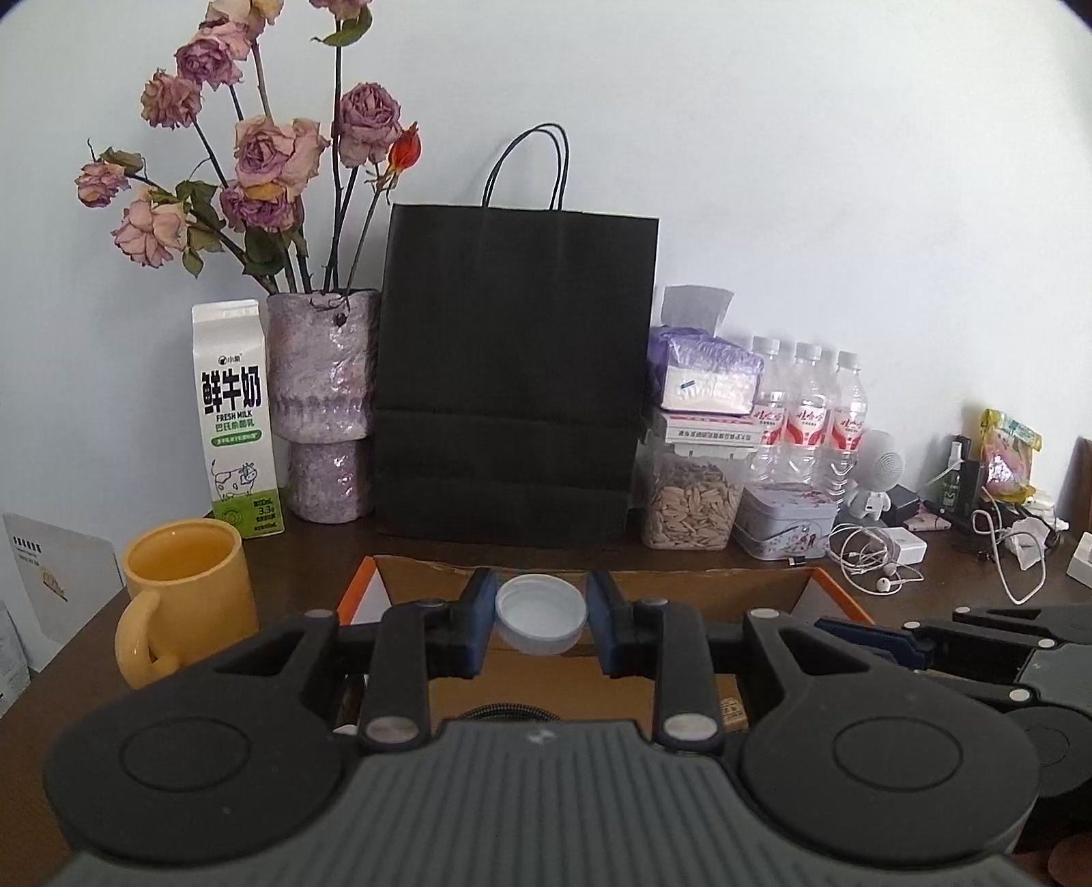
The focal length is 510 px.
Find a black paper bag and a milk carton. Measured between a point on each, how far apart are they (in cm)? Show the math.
Black paper bag: pixel (513, 325), depth ≈ 45.5 cm
Milk carton: pixel (229, 343), depth ≈ 39.4 cm
Gap in the image plane ≈ 25.9 cm
Depth gap = 45.5 − 39.4 = 6.1 cm
Straight-line distance = √(gap in the image plane² + depth gap²) = √(25.9² + 6.1²) = 26.6 cm
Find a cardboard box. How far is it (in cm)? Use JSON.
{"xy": [566, 685], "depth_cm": 31.5}
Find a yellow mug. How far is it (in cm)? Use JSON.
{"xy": [195, 549], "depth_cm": 31.5}
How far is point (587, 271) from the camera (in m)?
0.439
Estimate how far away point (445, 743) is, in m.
0.056
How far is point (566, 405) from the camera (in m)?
0.470
